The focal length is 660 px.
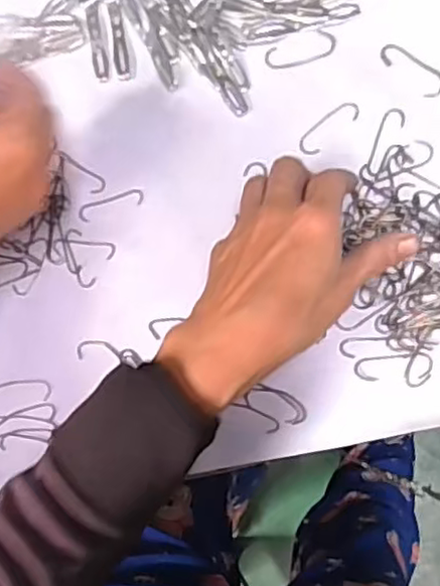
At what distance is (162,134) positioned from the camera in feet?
1.456

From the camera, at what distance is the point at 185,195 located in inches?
17.07

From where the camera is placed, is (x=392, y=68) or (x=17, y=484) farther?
(x=392, y=68)

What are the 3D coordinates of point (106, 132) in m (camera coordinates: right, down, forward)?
(-0.076, -0.101, 0.448)

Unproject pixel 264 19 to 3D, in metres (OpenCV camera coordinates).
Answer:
(0.026, -0.166, 0.447)

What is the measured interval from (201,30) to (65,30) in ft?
0.302

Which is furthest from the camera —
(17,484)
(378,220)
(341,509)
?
(341,509)

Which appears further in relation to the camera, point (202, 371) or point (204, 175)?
point (204, 175)

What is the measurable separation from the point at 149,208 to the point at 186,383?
6.37 inches

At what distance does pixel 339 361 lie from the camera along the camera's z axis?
399 mm

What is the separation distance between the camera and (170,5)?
45.2cm

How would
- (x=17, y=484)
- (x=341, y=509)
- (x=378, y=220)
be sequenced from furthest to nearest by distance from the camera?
1. (x=341, y=509)
2. (x=378, y=220)
3. (x=17, y=484)

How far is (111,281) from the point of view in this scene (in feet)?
1.400

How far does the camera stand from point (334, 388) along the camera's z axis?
39.5 cm

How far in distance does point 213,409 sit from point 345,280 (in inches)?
3.79

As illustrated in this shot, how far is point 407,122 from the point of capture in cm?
42.8

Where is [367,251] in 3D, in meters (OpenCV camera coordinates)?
(0.076, -0.019, 0.353)

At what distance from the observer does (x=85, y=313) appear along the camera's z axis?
0.423 metres

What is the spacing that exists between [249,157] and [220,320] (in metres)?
0.153

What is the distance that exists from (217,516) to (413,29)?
435mm

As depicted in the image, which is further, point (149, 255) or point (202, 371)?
point (149, 255)

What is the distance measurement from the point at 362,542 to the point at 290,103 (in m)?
0.468

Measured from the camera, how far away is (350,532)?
2.281 feet
